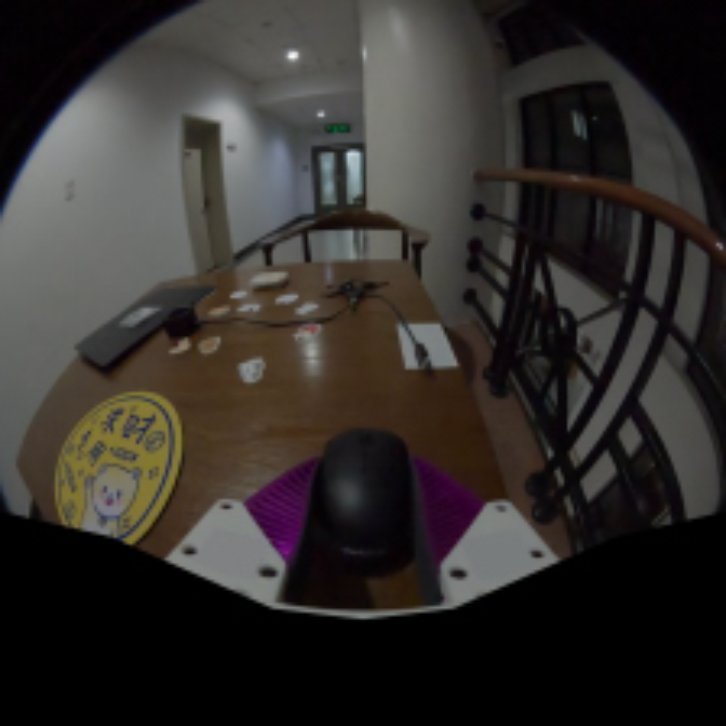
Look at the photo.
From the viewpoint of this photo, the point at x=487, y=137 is 38.6 inches away.
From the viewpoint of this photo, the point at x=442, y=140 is 39.4 inches away.
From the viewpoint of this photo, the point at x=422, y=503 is 4.1 inches away.
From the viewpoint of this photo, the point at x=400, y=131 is 41.8 inches away.
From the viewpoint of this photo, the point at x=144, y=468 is 7.2 inches away.
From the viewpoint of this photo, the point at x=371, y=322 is 15.2 inches away.
